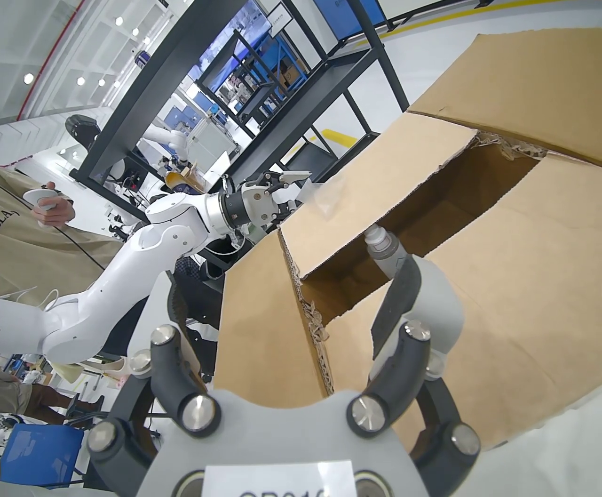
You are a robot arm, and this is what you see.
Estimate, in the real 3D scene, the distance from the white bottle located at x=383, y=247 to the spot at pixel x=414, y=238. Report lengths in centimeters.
11 cm
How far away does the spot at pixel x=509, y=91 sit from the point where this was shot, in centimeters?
18 cm
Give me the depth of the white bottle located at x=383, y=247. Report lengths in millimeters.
266 mm
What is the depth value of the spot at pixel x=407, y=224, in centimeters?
35 cm
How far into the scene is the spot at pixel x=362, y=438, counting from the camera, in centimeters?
6 cm
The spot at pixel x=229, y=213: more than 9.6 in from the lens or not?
Yes
